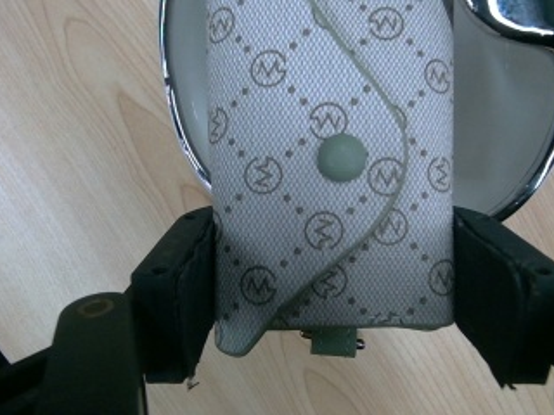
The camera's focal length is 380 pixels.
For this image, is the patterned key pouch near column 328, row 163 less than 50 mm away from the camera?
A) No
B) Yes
A
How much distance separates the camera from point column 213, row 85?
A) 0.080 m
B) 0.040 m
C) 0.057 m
A
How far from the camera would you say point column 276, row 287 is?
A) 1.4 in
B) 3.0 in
B
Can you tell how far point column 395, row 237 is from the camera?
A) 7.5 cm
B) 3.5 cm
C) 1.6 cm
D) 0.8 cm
A
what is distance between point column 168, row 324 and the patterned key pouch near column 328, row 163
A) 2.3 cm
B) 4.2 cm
B
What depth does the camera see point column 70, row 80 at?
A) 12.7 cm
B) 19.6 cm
B
